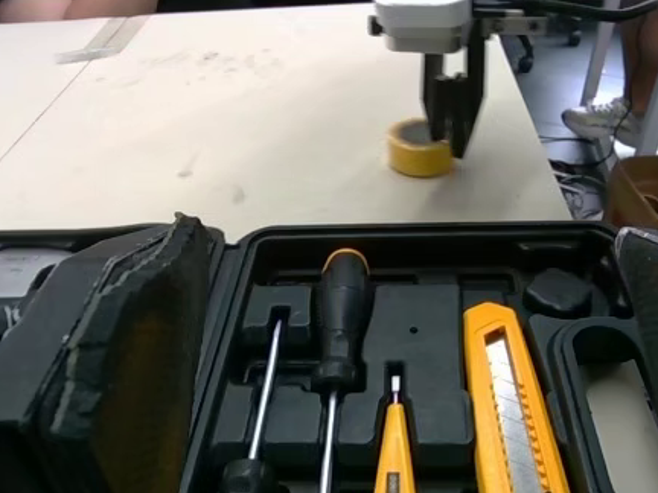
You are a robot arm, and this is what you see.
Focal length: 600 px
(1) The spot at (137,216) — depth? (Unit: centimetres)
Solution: Approx. 40.8cm.
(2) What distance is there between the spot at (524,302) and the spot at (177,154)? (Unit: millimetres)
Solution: Approx. 306mm.
